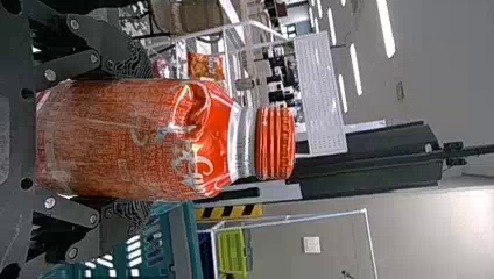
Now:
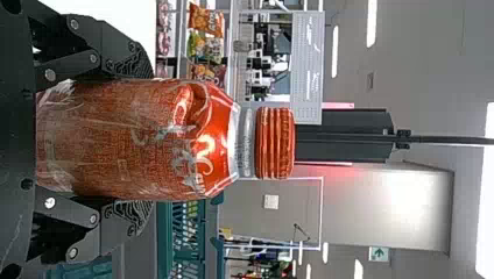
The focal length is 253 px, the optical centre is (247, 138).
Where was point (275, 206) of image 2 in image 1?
[317, 249]
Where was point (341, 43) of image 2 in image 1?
[361, 59]
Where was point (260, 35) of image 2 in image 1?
[278, 68]
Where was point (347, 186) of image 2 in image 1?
[398, 215]
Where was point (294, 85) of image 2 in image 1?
[308, 113]
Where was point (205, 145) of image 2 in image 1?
moved
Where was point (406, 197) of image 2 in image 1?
[478, 220]
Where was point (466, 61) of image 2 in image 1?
out of view
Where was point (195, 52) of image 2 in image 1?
hidden
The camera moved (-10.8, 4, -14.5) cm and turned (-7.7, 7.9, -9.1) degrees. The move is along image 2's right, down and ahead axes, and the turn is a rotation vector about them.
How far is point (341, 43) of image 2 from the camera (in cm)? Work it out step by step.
Match in image 1: (361, 59)
Lens distortion: small
Without the rotation = (361, 59) rotated by (7.7, -7.9, 9.1) degrees = (339, 42)
Parallax in x = 339 − 341 = -2 px, too small to triangulate
Estimated depth ≈ 573.2 cm
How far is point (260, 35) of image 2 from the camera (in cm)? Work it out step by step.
Match in image 1: (278, 68)
Lens distortion: small
Without the rotation = (278, 68) rotated by (7.7, -7.9, 9.1) degrees = (257, 34)
Parallax in x = 257 − 260 = -3 px, too small to triangulate
Estimated depth ≈ 939.8 cm
